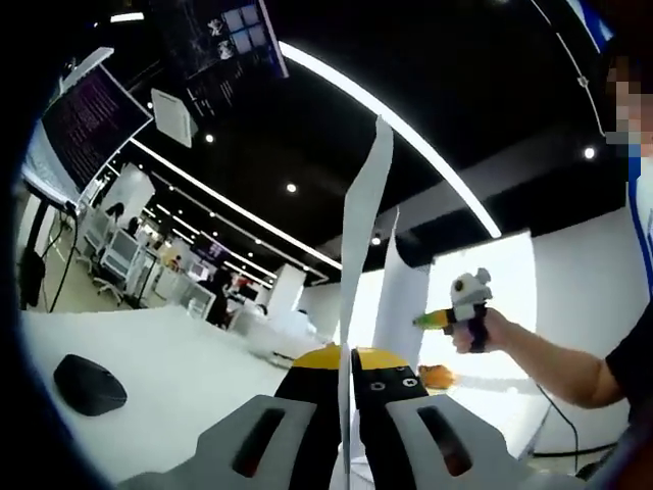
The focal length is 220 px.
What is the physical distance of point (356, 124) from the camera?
209.9 cm

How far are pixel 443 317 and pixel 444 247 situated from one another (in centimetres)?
342.7

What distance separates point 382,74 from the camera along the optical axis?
149.5cm

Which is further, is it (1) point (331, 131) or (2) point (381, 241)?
(2) point (381, 241)

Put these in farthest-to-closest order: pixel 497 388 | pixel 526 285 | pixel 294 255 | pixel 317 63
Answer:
1. pixel 294 255
2. pixel 526 285
3. pixel 497 388
4. pixel 317 63

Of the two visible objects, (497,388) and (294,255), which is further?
(294,255)

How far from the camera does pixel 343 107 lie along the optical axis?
1.965 m

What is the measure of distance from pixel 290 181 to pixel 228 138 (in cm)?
126.3

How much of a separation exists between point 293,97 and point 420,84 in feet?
4.563

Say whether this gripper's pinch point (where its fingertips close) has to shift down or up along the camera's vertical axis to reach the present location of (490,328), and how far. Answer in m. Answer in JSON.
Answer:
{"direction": "down", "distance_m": 0.090}

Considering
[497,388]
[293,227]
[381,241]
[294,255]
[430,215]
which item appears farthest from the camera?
[294,255]

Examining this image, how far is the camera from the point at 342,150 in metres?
2.454

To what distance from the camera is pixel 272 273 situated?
6125 millimetres

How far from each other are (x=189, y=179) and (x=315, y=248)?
3.283m

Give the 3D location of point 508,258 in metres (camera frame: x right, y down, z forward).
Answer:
(2.189, 0.178, 2.287)

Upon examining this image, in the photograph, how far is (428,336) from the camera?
108.70 inches

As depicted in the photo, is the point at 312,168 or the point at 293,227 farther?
the point at 293,227

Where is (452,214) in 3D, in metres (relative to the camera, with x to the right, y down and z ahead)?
(1.495, -0.431, 2.740)

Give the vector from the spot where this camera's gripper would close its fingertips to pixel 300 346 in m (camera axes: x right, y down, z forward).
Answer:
(-0.198, 0.394, 0.733)

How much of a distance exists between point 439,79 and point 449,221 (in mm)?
1991

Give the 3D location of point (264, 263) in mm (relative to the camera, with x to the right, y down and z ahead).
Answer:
(-2430, 546, 6091)

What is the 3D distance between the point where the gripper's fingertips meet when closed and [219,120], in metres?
0.628

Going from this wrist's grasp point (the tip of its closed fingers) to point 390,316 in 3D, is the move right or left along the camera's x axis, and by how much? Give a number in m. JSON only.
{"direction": "right", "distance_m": 0.061}

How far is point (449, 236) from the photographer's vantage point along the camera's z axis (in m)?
3.093

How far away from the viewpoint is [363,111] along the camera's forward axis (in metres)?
1.940

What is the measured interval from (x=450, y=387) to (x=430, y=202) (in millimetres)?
2135

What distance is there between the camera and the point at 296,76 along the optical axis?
1.719m
